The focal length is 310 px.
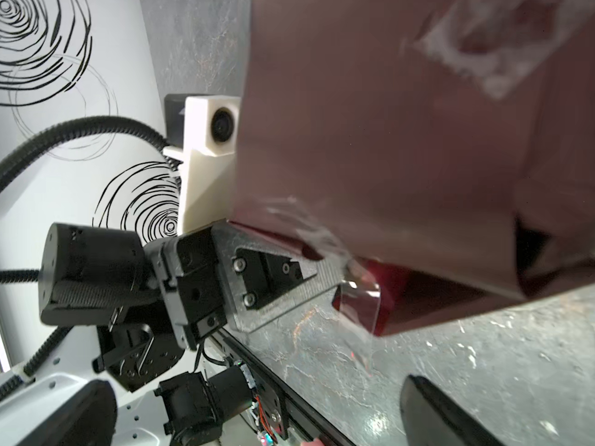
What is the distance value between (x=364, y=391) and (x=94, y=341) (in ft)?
0.782

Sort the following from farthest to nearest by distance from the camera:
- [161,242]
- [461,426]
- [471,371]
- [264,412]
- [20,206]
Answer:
[20,206]
[264,412]
[471,371]
[161,242]
[461,426]

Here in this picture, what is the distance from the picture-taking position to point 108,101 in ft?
2.031

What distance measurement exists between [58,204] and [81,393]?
26.22 inches

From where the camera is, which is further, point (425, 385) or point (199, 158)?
point (199, 158)

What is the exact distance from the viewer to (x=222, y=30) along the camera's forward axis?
1.150 feet

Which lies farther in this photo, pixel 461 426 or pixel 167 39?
pixel 167 39

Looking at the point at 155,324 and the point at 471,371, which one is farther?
the point at 155,324

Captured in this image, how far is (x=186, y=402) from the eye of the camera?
41.1 centimetres

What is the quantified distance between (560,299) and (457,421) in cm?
11.2

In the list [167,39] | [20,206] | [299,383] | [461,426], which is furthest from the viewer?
[20,206]

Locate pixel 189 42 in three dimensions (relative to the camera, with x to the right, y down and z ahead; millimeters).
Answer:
(-163, -251, 438)

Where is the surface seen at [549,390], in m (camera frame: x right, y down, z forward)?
(0.121, 0.076, 0.169)

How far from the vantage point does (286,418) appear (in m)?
0.419

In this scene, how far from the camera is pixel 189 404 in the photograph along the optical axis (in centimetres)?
41.1

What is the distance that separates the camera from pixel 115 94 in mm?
626

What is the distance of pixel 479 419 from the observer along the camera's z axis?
0.201 m

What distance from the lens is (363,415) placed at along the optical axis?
0.292 meters

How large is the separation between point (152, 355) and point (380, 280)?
22.5 cm

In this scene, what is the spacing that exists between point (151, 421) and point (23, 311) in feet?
1.327

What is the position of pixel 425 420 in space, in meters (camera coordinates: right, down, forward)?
(0.034, 0.051, 0.091)

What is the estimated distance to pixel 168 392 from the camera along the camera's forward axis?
409 mm

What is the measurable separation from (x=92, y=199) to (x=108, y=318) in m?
0.499
